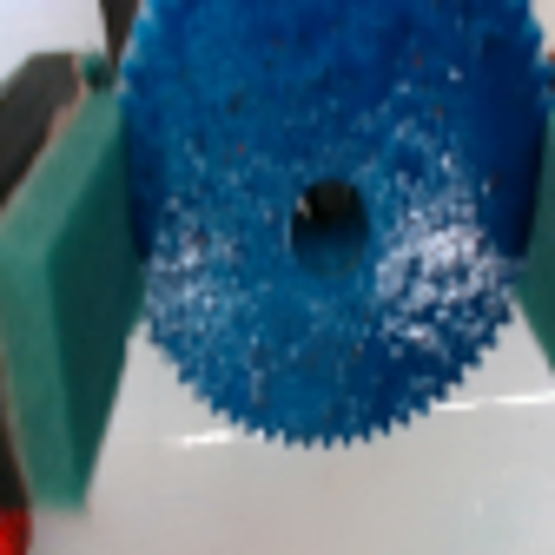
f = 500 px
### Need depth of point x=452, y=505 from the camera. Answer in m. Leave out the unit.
0.357

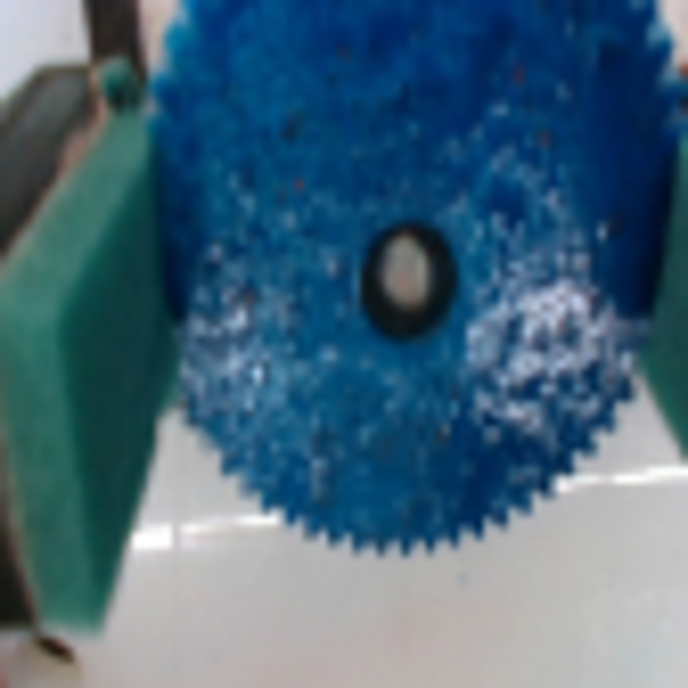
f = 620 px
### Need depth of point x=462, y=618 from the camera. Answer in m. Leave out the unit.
0.360

